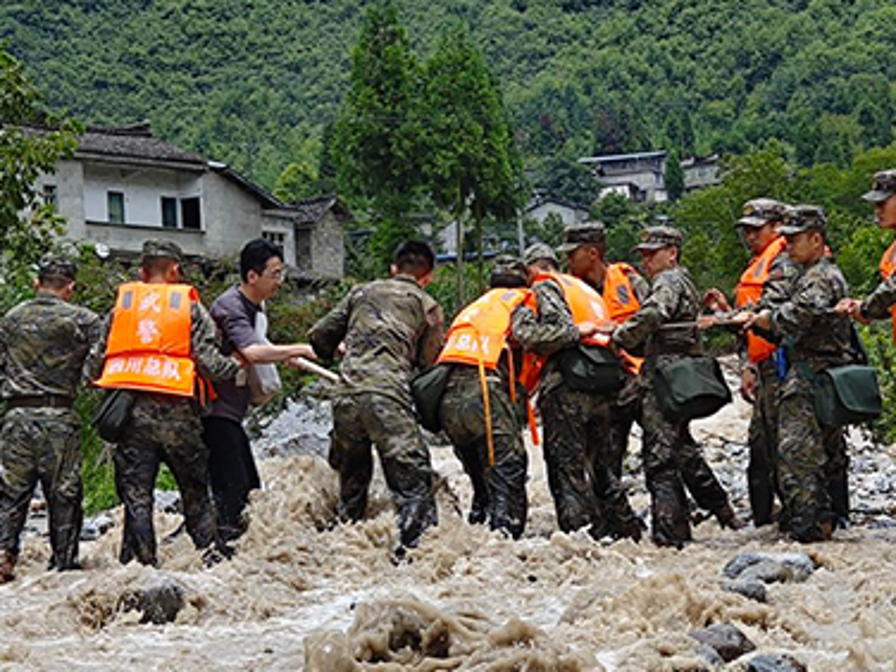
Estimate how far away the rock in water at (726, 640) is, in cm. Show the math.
Opposite edges: (689, 634), (755, 648)
True size ≈ 25.1 cm
Size in pixels = √((755 − 689)² + (648 − 634)²) = 67 px
Focal length ≈ 1670 px
Depth = focal length × true size ÷ size in pixels = 1670 × 25.1 ÷ 67 = 625.6 cm
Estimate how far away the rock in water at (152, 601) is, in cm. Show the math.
Opposite edges: (119, 598), (185, 598)
True size ≈ 29.6 cm
Size in pixels = 185 − 119 = 66 px
Depth = focal length × true size ÷ size in pixels = 1670 × 29.6 ÷ 66 = 749.0 cm
